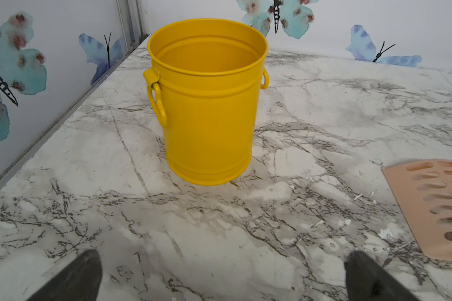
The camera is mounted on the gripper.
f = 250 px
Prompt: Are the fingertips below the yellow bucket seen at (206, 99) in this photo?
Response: yes

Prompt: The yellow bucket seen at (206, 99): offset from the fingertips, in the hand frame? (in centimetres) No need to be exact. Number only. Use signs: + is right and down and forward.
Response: (-1, -2, 10)

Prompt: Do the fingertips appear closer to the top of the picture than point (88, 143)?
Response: no

